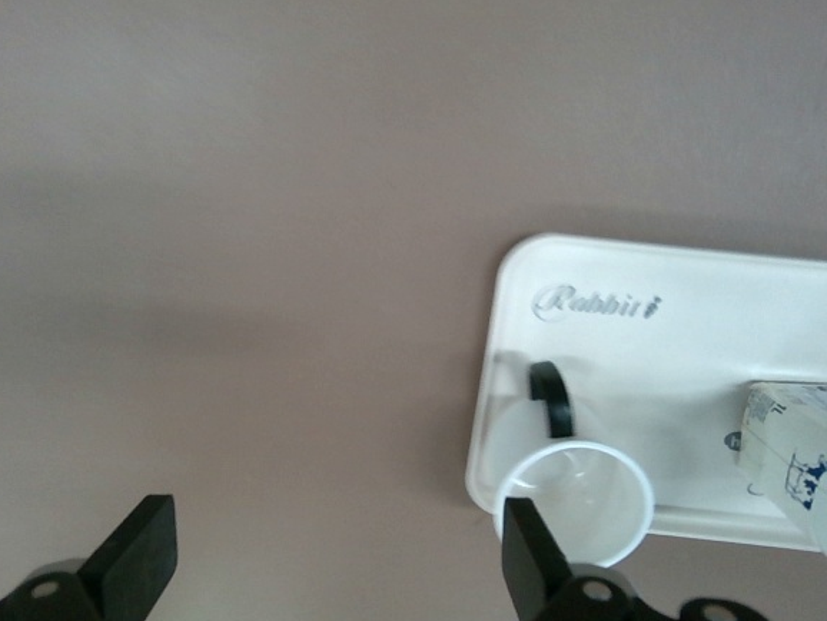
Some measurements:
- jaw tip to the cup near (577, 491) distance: 32 cm
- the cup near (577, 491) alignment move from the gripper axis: right: 17 cm, then down: 10 cm
